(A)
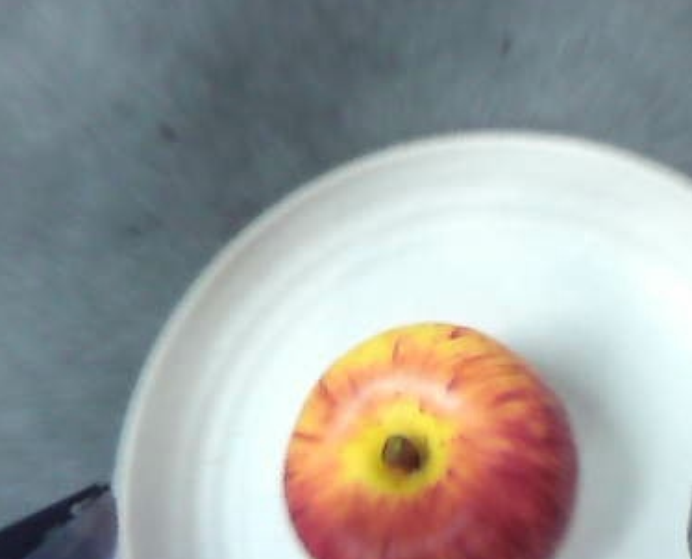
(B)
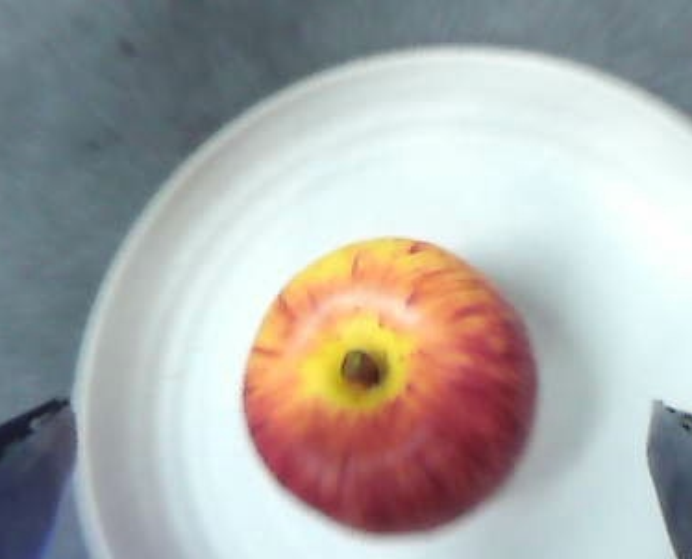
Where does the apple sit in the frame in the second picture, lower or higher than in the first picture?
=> higher
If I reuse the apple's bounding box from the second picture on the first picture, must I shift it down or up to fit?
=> down
